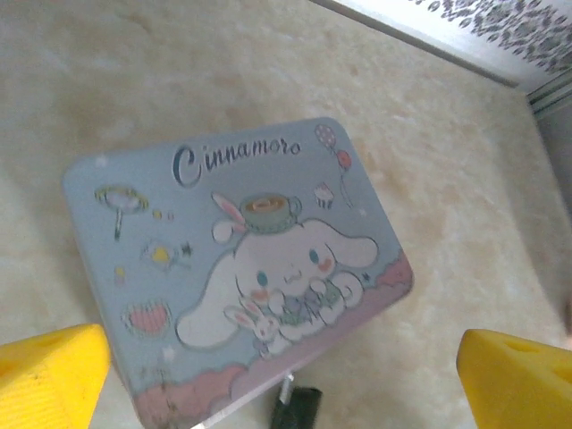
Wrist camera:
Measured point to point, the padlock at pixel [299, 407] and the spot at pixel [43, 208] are 201 mm apart.
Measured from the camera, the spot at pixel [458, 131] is 449 mm away.
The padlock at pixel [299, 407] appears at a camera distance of 222 mm.
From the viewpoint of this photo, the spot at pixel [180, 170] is 177 mm away.
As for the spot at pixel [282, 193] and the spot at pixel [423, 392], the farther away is the spot at pixel [423, 392].
